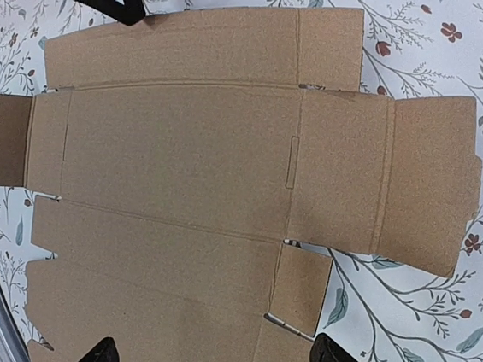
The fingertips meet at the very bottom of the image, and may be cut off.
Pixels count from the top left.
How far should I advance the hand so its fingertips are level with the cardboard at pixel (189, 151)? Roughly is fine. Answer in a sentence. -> To be level with the cardboard at pixel (189, 151), the gripper must still advance 0.12 m.
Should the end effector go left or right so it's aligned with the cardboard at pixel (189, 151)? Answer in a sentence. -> In the photo, the cardboard at pixel (189, 151) is found to the left of the gripper.
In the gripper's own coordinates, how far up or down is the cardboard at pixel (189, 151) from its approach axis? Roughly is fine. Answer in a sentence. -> The up/down move of the end effector in its own frame that lines it up with the cardboard at pixel (189, 151) is 0.04 m up.
